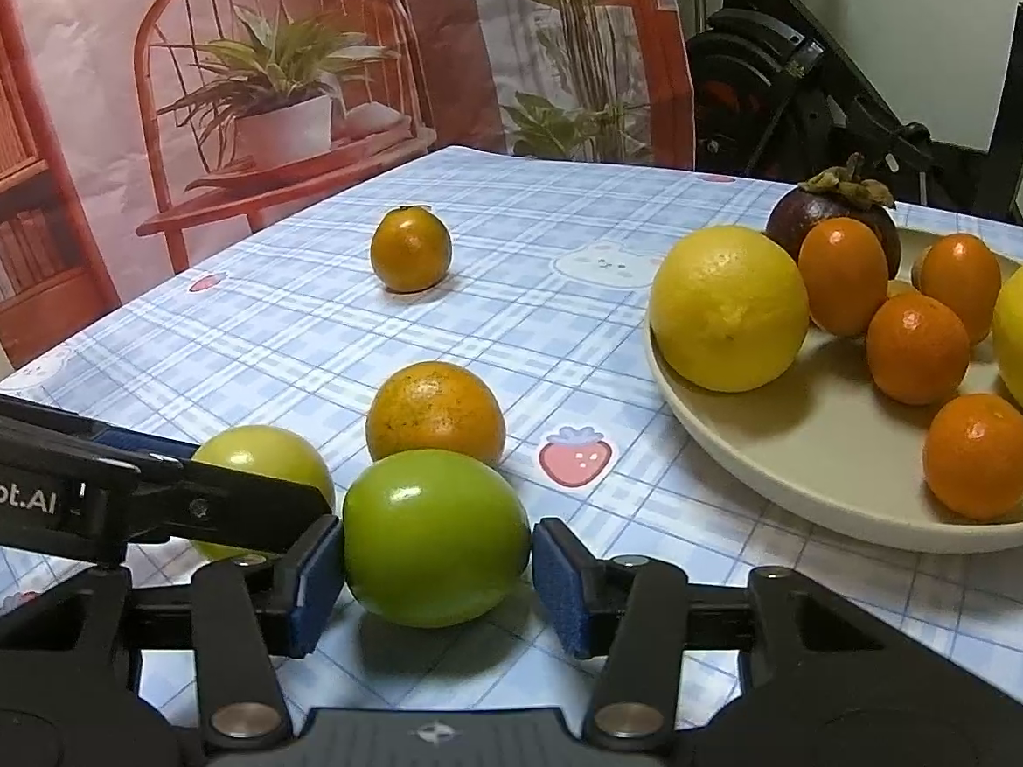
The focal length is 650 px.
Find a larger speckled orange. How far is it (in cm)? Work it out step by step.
Pixel: (433, 404)
Endpoints: (370, 408), (501, 414)
Size in the image = √((501 − 370)² + (414 − 408)²) = 131 px
Real size ≈ 4.0 cm
Depth = focal length × real size ÷ size in the image = 650 × 4.0 ÷ 131 = 19.8 cm
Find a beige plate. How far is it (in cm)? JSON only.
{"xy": [817, 440], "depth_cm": 18.4}
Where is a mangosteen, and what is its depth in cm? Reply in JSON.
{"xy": [836, 191], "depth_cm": 21.2}
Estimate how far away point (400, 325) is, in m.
0.318
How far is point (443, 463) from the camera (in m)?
0.140
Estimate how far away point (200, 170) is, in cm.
83.7
